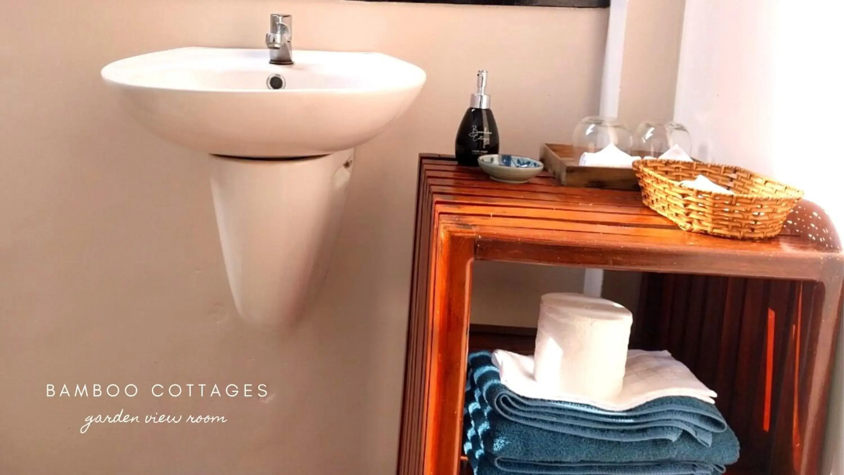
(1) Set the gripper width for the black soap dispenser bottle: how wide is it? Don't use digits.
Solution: six centimetres
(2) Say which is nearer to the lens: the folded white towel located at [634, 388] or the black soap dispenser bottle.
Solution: the folded white towel
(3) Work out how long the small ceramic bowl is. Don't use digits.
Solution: ten centimetres
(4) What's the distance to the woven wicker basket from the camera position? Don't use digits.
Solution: one hundred thirty-five centimetres
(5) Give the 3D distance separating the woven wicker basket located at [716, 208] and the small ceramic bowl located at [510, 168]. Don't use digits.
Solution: thirty-six centimetres
